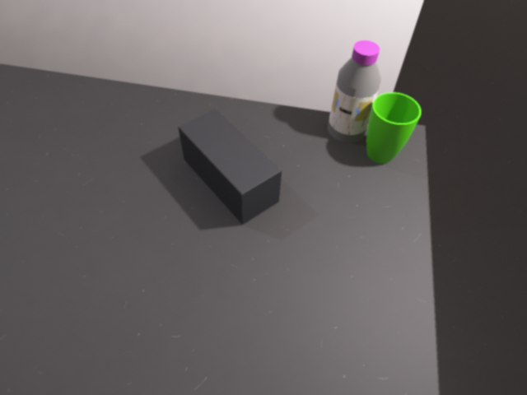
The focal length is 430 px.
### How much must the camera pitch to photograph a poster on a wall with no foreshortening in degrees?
53

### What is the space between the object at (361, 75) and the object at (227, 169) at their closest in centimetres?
13

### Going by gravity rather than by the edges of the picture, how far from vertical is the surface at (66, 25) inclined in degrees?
0

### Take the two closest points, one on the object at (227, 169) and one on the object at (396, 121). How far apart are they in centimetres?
13

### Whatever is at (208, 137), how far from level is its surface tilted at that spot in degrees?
0

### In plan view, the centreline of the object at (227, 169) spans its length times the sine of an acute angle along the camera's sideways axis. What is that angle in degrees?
40

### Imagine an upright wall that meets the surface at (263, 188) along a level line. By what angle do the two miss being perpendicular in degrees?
90

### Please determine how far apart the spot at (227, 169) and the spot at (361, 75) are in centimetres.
19

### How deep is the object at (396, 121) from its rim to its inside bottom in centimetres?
7

